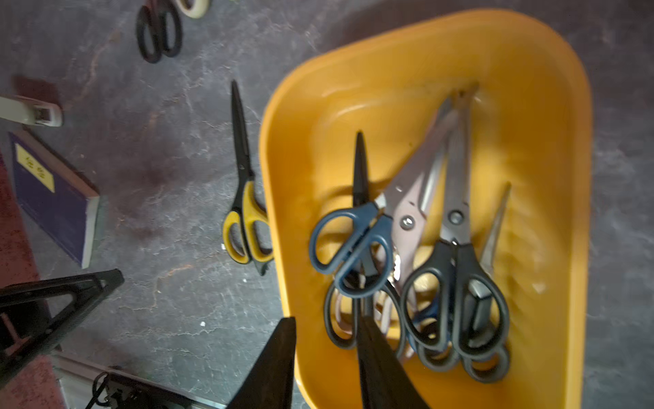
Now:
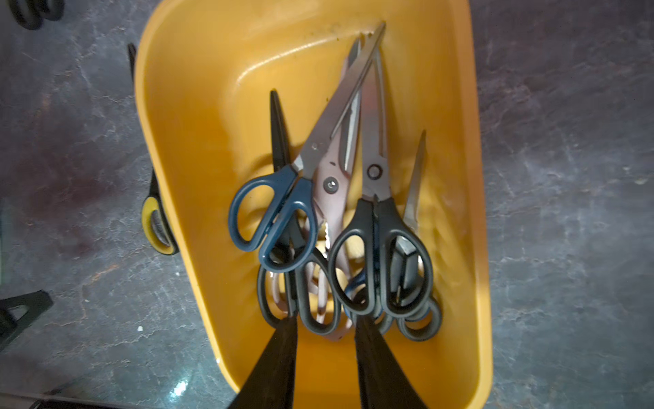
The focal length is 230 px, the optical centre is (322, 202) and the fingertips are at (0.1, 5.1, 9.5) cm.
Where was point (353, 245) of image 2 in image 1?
[421, 279]
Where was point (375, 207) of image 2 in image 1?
[453, 250]
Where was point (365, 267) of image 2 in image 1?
[436, 305]
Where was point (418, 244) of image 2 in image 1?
[494, 289]
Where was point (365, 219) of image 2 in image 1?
[444, 261]
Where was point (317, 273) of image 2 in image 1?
[383, 301]
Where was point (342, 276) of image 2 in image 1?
[409, 308]
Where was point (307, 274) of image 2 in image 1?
[373, 300]
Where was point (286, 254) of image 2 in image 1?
[357, 279]
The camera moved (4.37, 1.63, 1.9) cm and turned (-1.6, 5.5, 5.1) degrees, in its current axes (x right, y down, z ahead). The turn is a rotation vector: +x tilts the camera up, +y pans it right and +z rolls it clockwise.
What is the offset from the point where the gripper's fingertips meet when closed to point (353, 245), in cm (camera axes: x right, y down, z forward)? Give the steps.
Same point in image 1: (421, 279)
Lens distortion: small
Without the rotation = (421, 279) rotated by (1.6, -5.5, -5.1) degrees = (401, 262)
Parallax in x = 401 - 353 = 48 px
Pixels from centre = 401 - 322 = 79 px
Depth = (focal length × move right - pixels from centre × move ahead) / parallax = (230 × 4.37 - 79 × 1.9) / 48 = (1005.1 - 150.1) / 48 = 855 / 48 = 17.8 cm
Right of the camera = (x - centre x) × depth / focal length = (353 - 322) × 17.8 / 230 = 2.4 cm
Down from the camera = (y - centre y) × depth / focal length = (245 - 202) × 17.8 / 230 = 3.3 cm
From the fingertips = (right, down, depth) - fingertips = (2.4, 3.3, 17.8) - (0.1, 5.1, 9.5) = (2.3, -1.8, 8.3) cm
Between the fingers? no
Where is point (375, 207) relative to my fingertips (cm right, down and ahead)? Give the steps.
Same point in image 1: (453, 250)
Lens distortion: small
Without the rotation = (453, 250) rotated by (1.6, -5.5, -5.1) degrees = (428, 231)
Parallax in x = 428 - 375 = 53 px
Pixels from centre = 428 - 322 = 106 px
Depth = (focal length × move right - pixels from centre × move ahead) / parallax = (230 × 4.37 - 106 × 1.9) / 53 = (1005.1 - 201.4) / 53 = 803.7 / 53 = 15.2 cm
Right of the camera = (x - centre x) × depth / focal length = (375 - 322) × 15.2 / 230 = 3.5 cm
Down from the camera = (y - centre y) × depth / focal length = (207 - 202) × 15.2 / 230 = 0.3 cm
From the fingertips = (right, down, depth) - fingertips = (3.5, 0.3, 15.2) - (0.1, 5.1, 9.5) = (3.4, -4.8, 5.7) cm
Between the fingers? no
